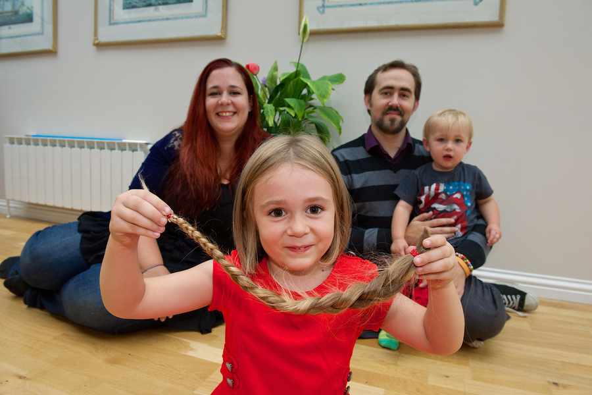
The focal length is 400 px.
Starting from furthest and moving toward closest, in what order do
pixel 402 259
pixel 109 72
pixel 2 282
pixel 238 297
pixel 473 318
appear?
pixel 109 72, pixel 2 282, pixel 473 318, pixel 238 297, pixel 402 259

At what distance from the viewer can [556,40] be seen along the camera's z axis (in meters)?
1.87

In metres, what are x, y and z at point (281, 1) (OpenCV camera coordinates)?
(-0.08, -1.11, 2.29)

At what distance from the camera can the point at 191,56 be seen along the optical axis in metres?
2.57

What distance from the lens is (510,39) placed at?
6.32 ft

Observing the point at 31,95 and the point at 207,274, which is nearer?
the point at 207,274

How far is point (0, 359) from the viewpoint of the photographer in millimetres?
1284

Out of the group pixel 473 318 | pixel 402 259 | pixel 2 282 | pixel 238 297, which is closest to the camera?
pixel 402 259

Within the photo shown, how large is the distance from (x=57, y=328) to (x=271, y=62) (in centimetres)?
171

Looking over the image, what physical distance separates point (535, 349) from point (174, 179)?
1475mm

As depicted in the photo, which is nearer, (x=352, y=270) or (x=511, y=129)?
(x=352, y=270)

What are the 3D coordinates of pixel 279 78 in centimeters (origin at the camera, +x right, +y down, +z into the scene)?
(-8, -61, 208)

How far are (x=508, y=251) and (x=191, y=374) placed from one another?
163cm

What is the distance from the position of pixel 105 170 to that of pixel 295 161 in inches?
94.5

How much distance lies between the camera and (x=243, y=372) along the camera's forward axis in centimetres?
73

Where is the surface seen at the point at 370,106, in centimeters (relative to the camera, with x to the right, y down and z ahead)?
(32, -40, 177)

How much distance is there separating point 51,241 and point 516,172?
6.98ft

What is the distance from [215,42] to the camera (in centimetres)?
249

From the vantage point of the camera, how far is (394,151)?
170 cm

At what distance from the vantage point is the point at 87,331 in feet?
4.95

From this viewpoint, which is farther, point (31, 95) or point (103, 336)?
point (31, 95)

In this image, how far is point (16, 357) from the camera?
4.25ft

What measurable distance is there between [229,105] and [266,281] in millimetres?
943
